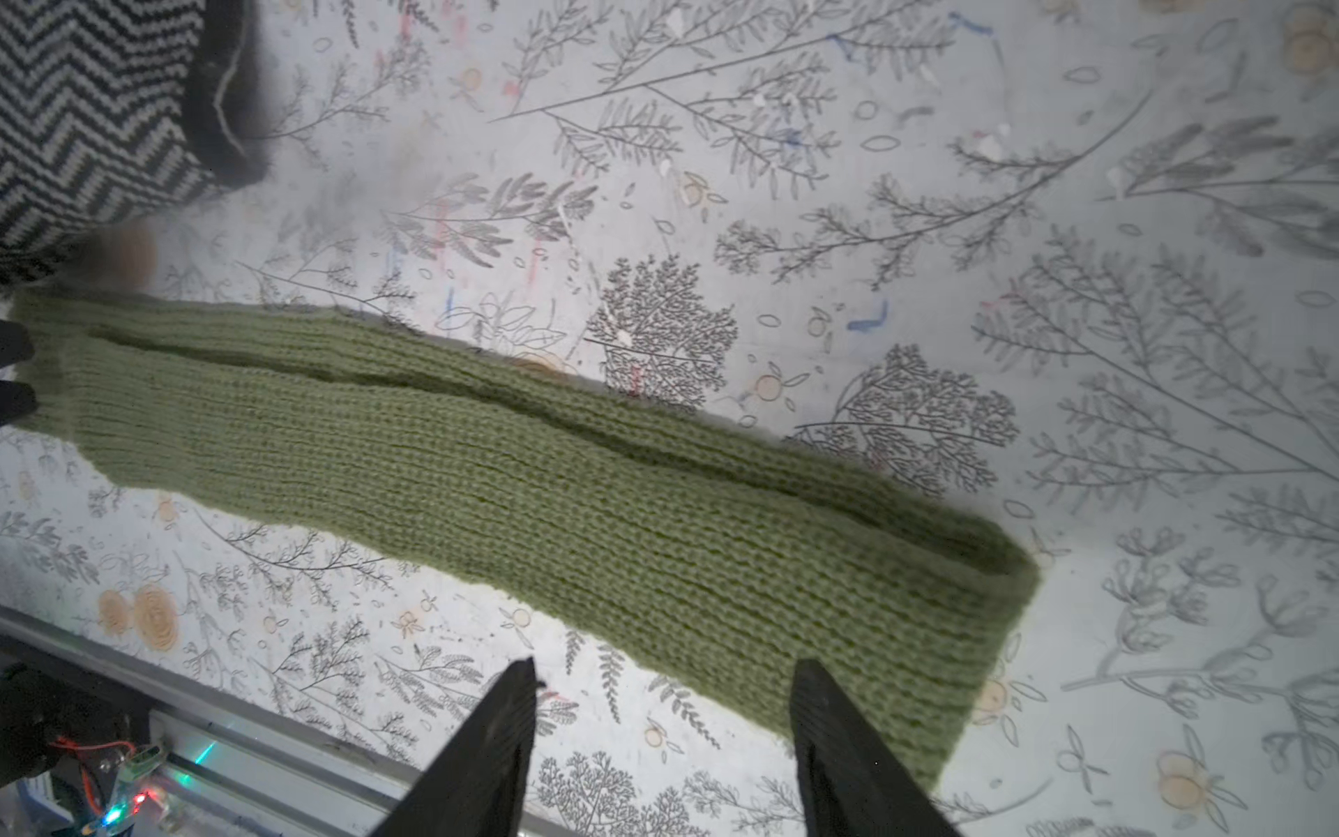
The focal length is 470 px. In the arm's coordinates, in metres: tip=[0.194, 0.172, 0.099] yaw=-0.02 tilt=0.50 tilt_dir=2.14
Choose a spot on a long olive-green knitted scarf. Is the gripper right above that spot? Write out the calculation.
Long olive-green knitted scarf: at (732, 553)
Spot straight below the gripper: (727, 559)
Error right in the picture: about 0.002 m
Error up in the picture: about 0.002 m
Picture right, in the arm's axes = (cos(yaw), sin(yaw)) = (cos(-0.02), sin(-0.02)) = (1.000, -0.020)
Picture up, in the arm's axes = (-sin(yaw), cos(yaw)) = (0.020, 1.000)
Move = error right * picture right + error up * picture up = 0.002 * (1.000, -0.020) + 0.002 * (0.020, 1.000) = (0.002, 0.002) m
New position = tip + move = (0.194, 0.172) + (0.002, 0.002) = (0.196, 0.174) m
Distance to move = sqrt(0.002^2 + 0.002^2) = 0.003 m
Lined up (within 0.02 m)? 0.003 < 0.02, so yes
